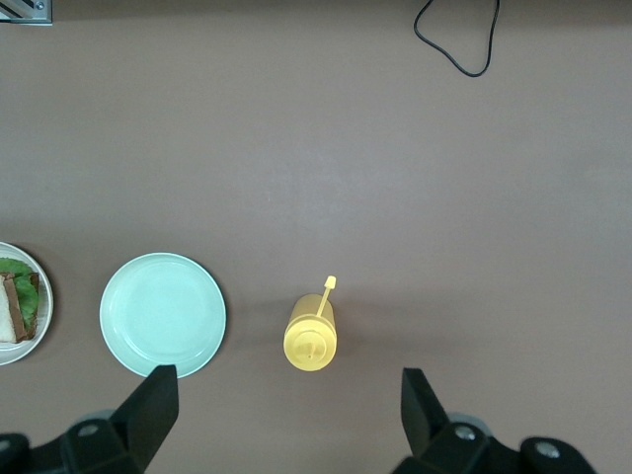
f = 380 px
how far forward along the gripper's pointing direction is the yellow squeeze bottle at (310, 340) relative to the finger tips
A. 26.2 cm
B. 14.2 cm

A.

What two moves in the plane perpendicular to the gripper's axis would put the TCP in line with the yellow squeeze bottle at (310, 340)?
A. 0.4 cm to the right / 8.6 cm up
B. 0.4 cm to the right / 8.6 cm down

B.

